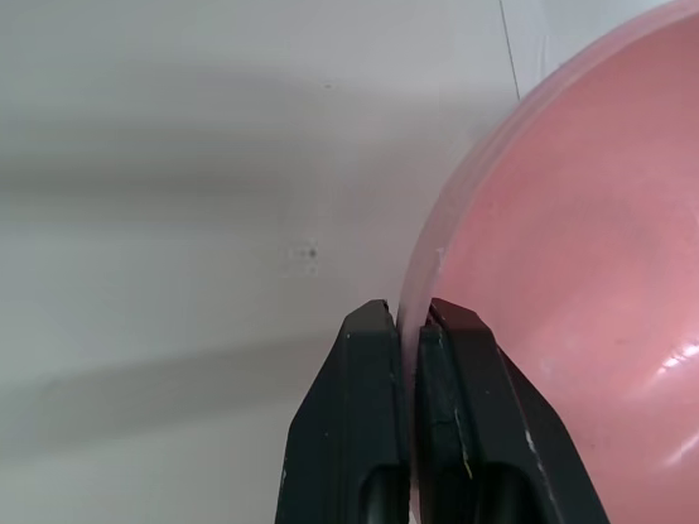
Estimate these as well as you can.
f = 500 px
> Do you think pixel x=565, y=70 or pixel x=481, y=71 is closer to the camera?
A) pixel x=481, y=71
B) pixel x=565, y=70
B)
> Identify the one closer to the camera: pixel x=404, y=366 or pixel x=661, y=240.
A) pixel x=404, y=366
B) pixel x=661, y=240
A)
> Distance from pixel x=661, y=240 to pixel x=280, y=101?
A) 5.4cm
B) 21.3cm
C) 10.7cm
C)
> What is the depth value of pixel x=500, y=263?
A) 17.5cm
B) 7.6cm
C) 11.5cm
D) 26.4cm
C)
> Under 20cm from the camera, pixel x=280, y=101?
A) Yes
B) No
A)
> Please tell me the depth of pixel x=647, y=400 as seen from the camera.
A) 6.1cm
B) 13.6cm
C) 9.1cm
B)
